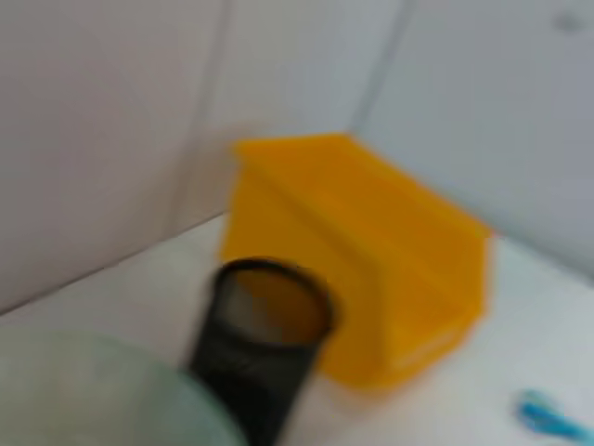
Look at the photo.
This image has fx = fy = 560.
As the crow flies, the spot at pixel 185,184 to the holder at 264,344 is 10.5 inches.
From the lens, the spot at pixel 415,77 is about 31.3 inches away.
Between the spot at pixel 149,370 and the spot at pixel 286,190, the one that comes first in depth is the spot at pixel 149,370.
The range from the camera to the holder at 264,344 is 11.9 inches.
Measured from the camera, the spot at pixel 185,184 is 21.0 inches away.
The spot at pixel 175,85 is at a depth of 18.1 inches.
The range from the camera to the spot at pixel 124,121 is 16.8 inches.
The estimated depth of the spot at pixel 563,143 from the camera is 29.1 inches.
